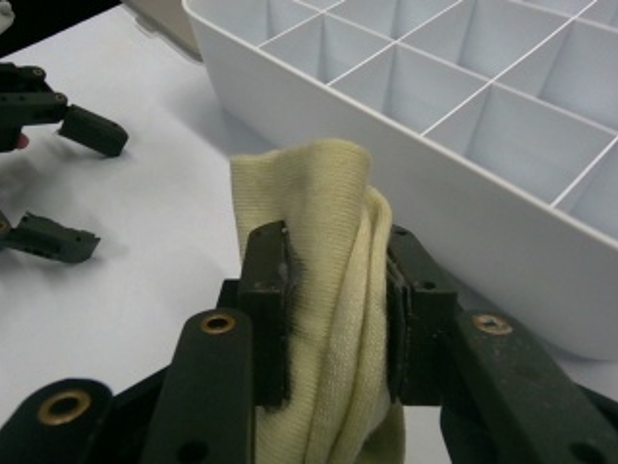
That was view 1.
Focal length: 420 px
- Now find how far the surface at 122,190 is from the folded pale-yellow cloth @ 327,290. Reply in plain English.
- The 3D distance between the folded pale-yellow cloth @ 327,290 and the surface at 122,190 comes to 8.9 in.
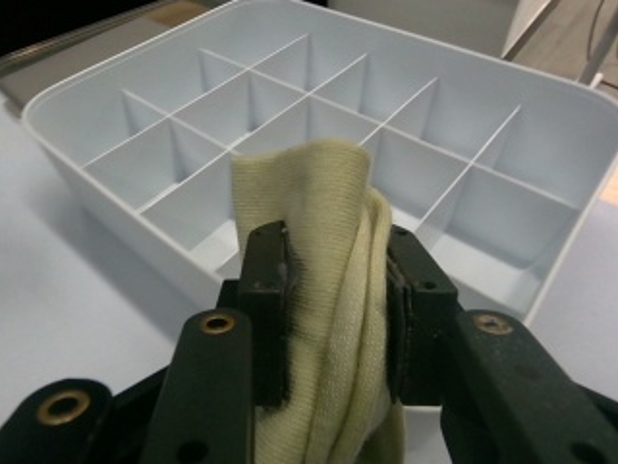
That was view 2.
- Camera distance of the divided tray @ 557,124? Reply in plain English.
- The scene depth at the divided tray @ 557,124 is 10.8 in.
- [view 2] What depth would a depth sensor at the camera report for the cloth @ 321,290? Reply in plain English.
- The cloth @ 321,290 appears at a camera distance of 3.4 in.
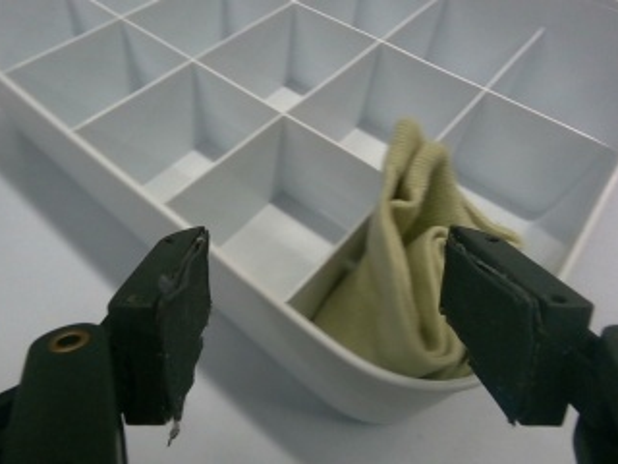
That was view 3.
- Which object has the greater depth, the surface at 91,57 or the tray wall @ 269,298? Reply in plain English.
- Comparing the tray wall @ 269,298 and the surface at 91,57, the more distant object is the surface at 91,57.
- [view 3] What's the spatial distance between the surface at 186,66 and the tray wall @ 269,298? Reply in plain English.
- The Euclidean distance from the surface at 186,66 to the tray wall @ 269,298 measures 5.9 in.
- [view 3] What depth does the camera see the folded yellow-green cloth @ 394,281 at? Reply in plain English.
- Seen from the camera, the folded yellow-green cloth @ 394,281 lies at a depth of 4.0 in.
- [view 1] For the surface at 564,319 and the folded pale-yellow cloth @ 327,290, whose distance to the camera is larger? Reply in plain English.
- Of the surface at 564,319 and the folded pale-yellow cloth @ 327,290, the one farther from the camera is the surface at 564,319.
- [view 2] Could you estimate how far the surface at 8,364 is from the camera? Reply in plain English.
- The surface at 8,364 sits 9.1 in from the camera.
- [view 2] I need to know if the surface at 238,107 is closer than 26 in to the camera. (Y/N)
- Y
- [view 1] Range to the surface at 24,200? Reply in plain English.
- Looking through the camera, the surface at 24,200 is about 10.6 in away.
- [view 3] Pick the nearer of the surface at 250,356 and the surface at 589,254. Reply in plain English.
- In the depth comparison of the surface at 250,356 and the surface at 589,254, the closer one is the surface at 250,356.
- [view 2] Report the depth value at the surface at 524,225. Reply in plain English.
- The distance from the camera to the surface at 524,225 comes out to 9.8 in.
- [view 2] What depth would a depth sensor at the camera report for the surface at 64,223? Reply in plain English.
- As far as I can tell, the surface at 64,223 is 11.7 in from the camera.
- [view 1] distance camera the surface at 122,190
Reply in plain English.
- As far as I can tell, the surface at 122,190 is 10.6 in from the camera.
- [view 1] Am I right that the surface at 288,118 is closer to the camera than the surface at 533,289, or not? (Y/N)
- N
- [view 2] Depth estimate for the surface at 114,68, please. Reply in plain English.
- The picture puts the surface at 114,68 at a depth of 11.8 in.
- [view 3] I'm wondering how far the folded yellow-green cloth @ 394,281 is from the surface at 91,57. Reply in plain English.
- The Euclidean distance from the surface at 91,57 to the folded yellow-green cloth @ 394,281 measures 8.6 in.
